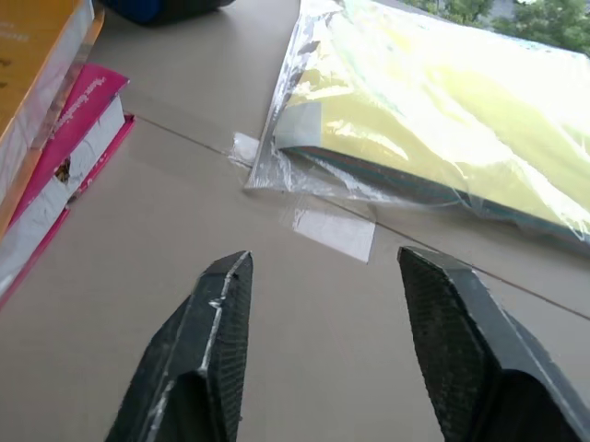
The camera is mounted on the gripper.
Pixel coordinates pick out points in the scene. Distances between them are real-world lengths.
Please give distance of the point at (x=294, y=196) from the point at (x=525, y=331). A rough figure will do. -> About 13cm apart.
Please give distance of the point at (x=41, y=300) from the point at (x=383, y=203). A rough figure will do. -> About 16cm apart.
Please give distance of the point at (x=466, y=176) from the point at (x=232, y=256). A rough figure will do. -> About 15cm apart.
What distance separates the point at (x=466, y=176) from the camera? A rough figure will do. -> Maybe 20cm.
